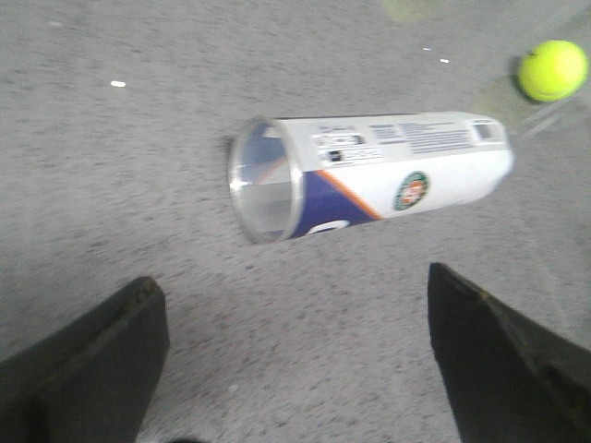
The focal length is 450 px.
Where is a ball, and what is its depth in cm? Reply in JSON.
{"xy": [552, 71], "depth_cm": 49.4}
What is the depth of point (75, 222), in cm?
24.3
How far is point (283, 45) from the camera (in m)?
0.373
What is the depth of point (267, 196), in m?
0.308
